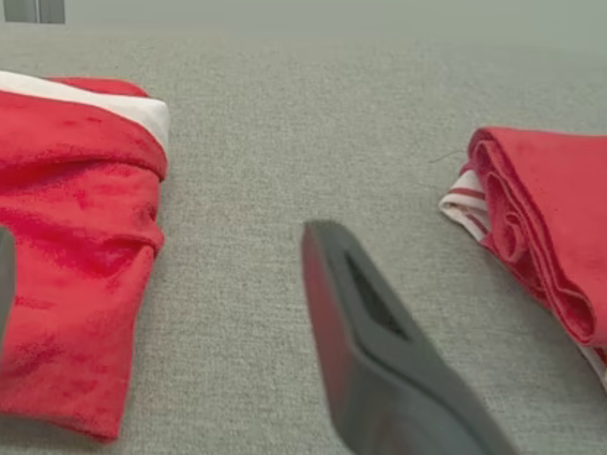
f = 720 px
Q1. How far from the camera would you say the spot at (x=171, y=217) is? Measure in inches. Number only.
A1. 12.1

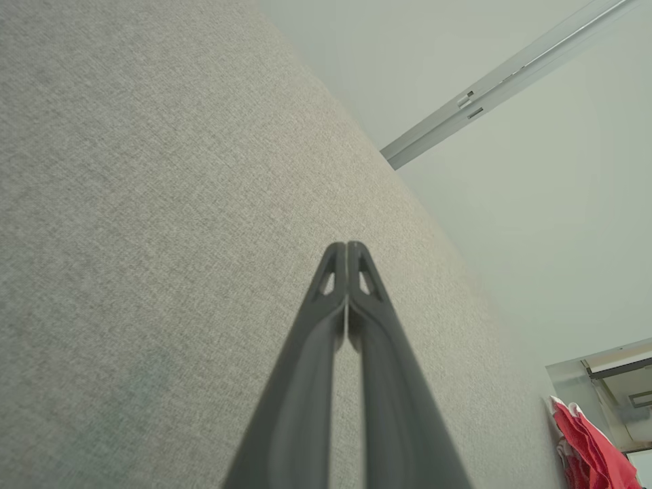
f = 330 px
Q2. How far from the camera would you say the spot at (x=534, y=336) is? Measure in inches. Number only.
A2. 43.3

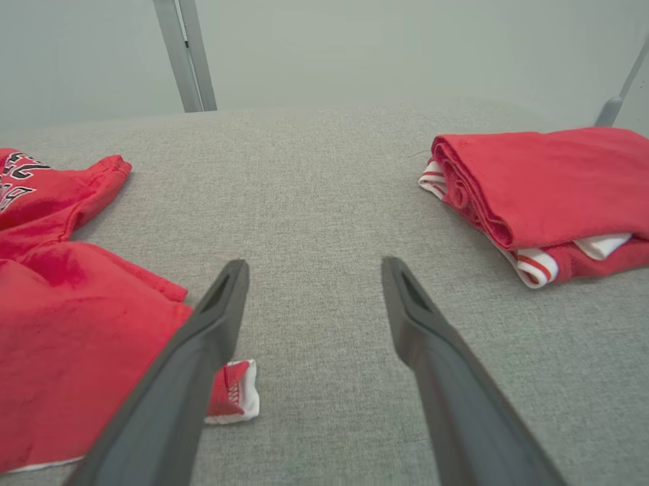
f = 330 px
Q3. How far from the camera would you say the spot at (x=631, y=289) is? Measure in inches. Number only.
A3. 8.3

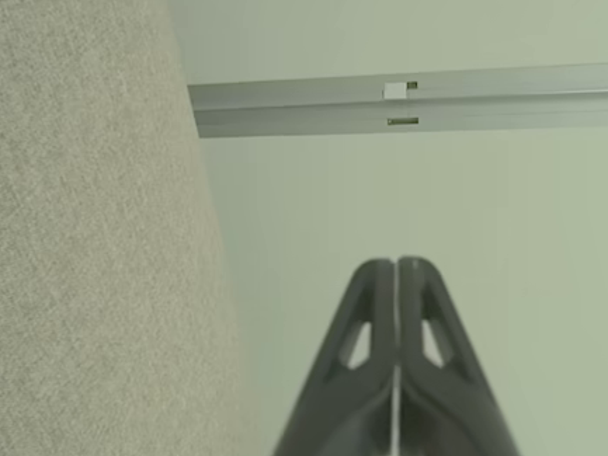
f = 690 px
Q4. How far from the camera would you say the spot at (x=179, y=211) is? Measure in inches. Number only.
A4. 15.2

